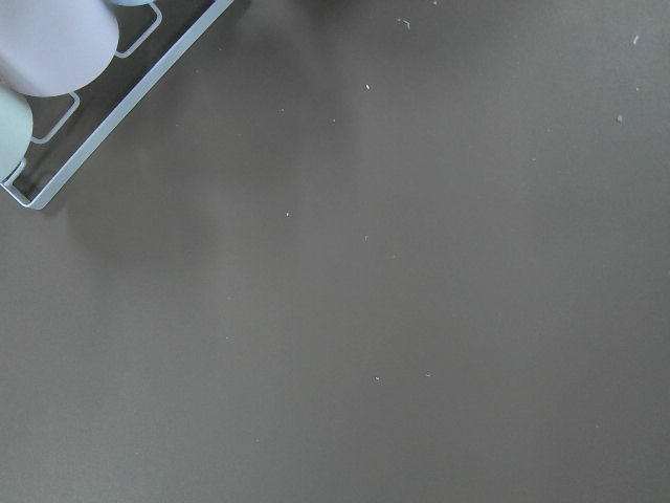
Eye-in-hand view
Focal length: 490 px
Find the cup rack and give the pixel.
(95, 144)

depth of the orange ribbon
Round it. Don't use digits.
not found

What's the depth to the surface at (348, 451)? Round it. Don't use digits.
thirty-four centimetres

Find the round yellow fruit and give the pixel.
no round yellow fruit in this image

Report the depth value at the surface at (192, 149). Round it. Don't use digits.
thirty-six centimetres

